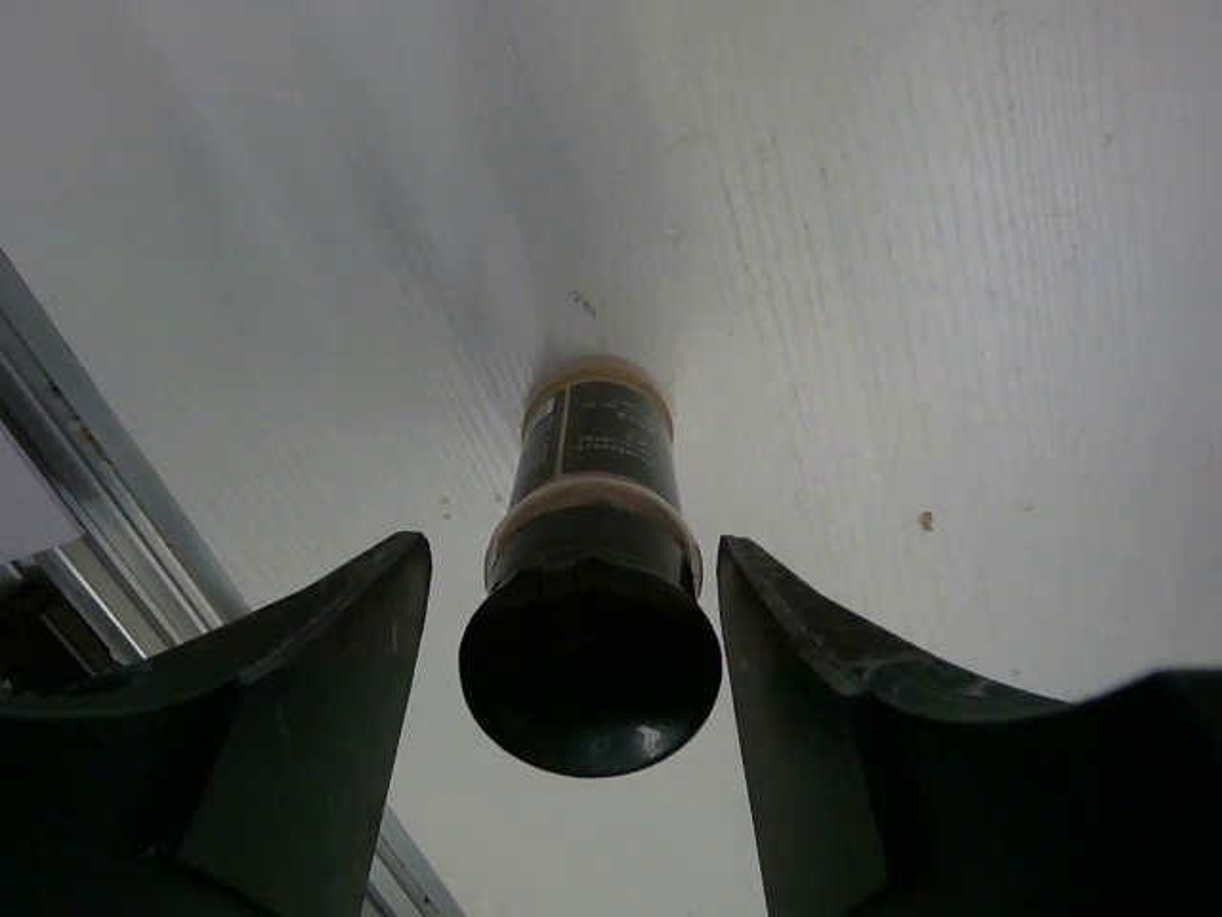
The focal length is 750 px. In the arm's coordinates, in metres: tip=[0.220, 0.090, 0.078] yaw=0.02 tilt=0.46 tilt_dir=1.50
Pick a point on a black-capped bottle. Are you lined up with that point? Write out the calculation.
Black-capped bottle: at (592, 650)
Going straight down, the gripper lands at: (569, 550)
Offset right in the picture ≈ 0.003 m
Offset up in the picture ≈ 0.006 m, after correcting for the viewing angle (in raw pixels, the point is below the landing spot)
Picture right, in the arm's axes = (cos(yaw), sin(yaw)) = (cos(0.02), sin(0.02)) = (1.000, 0.020)
Picture up, in the arm's axes = (-sin(yaw), cos(yaw)) = (-0.020, 1.000)
Move = offset right × picture right + offset up × picture up = 0.003 × (1.000, 0.020) + 0.006 × (-0.020, 1.000) = (0.003, 0.006) m
New position = tip + move = (0.220, 0.090) + (0.003, 0.006) = (0.223, 0.096) m
Distance to move = √(0.003² + 0.006²) = 0.007 m
Lined up (within 0.02 m)? 0.007 < 0.02, so yes
